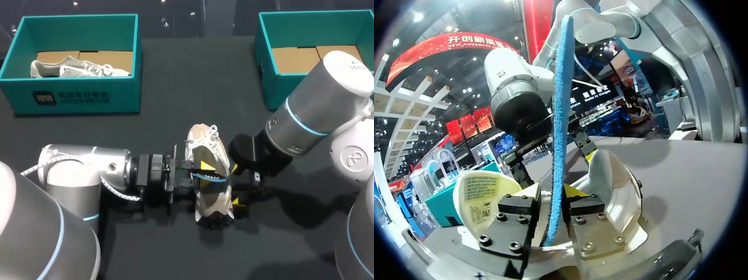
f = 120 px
Query: Estimate how far from the lens the insole at column 561, row 117 is. Reply in plain English.
Result: Depth: 6.7 cm.
Query: Does the spot at pixel column 605, row 121 sit beyond the 200 cm mark from the camera? Return a boolean.
Result: true
Query: Of the spot at pixel column 544, row 183 and the labelled tongue at column 485, row 196, which has the smaller depth? Reply in plain English.
Result: Pretty sure it's the labelled tongue at column 485, row 196.
Query: How far back from the lens is the spot at pixel column 644, row 204? Reply in plain English.
Result: I'd say 13.1 cm.
Query: Tell me how far into the scene the spot at pixel column 463, row 133 sits, measured from the camera. Reply in plain English.
Result: That's 471.5 cm.
Query: please estimate depth for the spot at pixel column 650, row 173
Reply in plain English.
Result: About 18.5 cm from the camera.
Query: Now find how far the spot at pixel column 463, row 133 is from the labelled tongue at column 485, row 196. Reply in plain English.
Result: Close to 641.3 cm.
Query: which is deeper the spot at pixel column 637, row 86 or the spot at pixel column 461, row 143
Reply in plain English.
Result: The spot at pixel column 461, row 143, I'd say.
